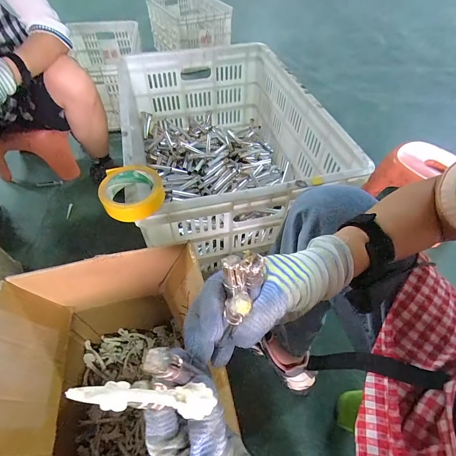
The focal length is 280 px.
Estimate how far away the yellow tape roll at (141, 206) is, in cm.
47.3
